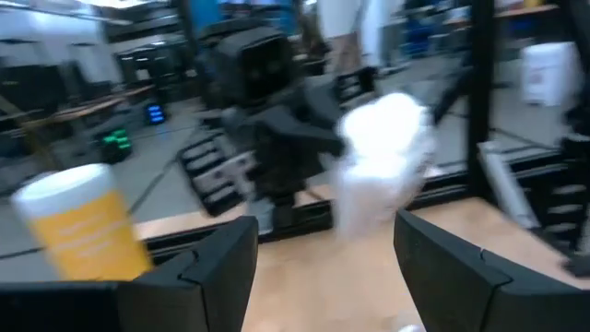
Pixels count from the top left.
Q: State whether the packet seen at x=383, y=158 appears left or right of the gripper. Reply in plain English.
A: From what I can see, right.
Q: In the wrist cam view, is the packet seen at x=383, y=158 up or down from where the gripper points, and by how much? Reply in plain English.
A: Roughly 1.0 cm up.
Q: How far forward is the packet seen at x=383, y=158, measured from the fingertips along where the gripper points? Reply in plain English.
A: Still 4.4 cm.
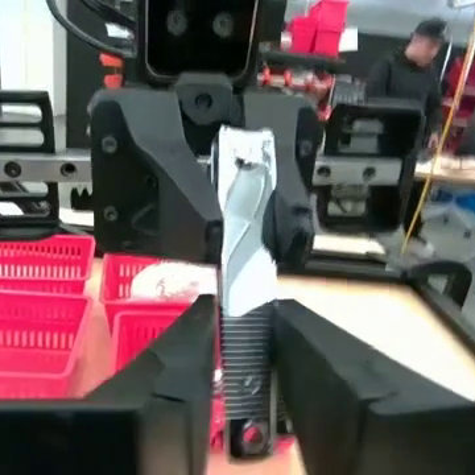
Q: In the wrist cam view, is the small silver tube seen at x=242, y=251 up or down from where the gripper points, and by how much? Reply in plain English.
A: Roughly 1.6 cm up.
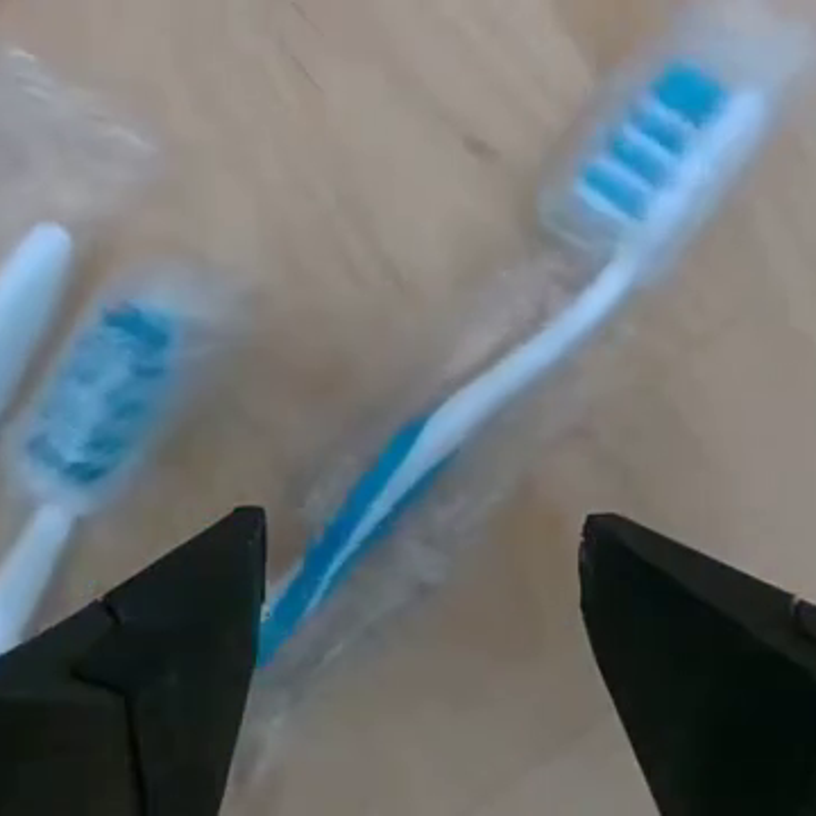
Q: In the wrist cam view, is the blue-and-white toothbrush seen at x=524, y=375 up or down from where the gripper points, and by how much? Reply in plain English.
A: Roughly 1.8 cm up.
